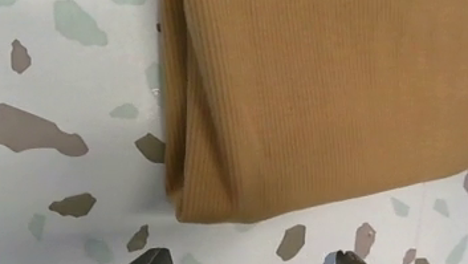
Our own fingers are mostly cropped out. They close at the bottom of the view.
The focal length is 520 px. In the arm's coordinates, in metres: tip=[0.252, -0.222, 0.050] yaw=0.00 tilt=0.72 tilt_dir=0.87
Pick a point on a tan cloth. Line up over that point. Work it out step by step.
Tan cloth: at (367, 9)
Spot straight below the gripper: (221, 232)
Gap right in the picture ≈ 0.054 m
Gap up in the picture ≈ 0.069 m
Picture right, in the arm's axes = (cos(yaw), sin(yaw)) = (cos(0.00), sin(0.00)) = (1.000, 0.000)
Picture up, in the arm's axes = (-sin(yaw), cos(yaw)) = (0.000, 1.000)
Move = gap right * picture right + gap up * picture up = 0.054 * (1.000, 0.000) + 0.069 * (0.000, 1.000) = (0.054, 0.069) m
Target = tip + move = (0.252, -0.222) + (0.054, 0.069) = (0.306, -0.153) m
Length of the move = sqrt(0.054^2 + 0.069^2) = 0.088 m
Lined up before moving (within 0.02 m)? 0.088 >= 0.02, so no
